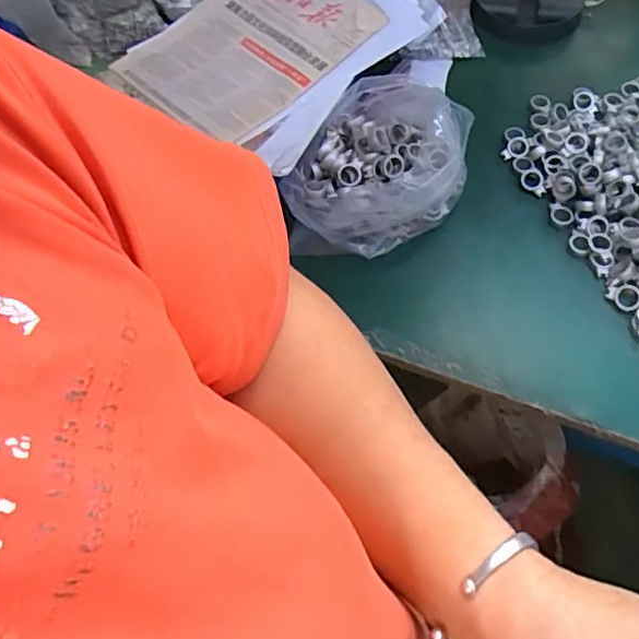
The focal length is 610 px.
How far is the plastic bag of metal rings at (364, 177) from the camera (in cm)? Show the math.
Opposite edges: (278, 180), (466, 178)
Real size ≈ 21.7 cm
Apparent size = √((466 - 278)² + (180 - 178)²) = 188 px
Depth = focal length × real size / apparent size = 610 × 21.7 / 188 = 70.4 cm
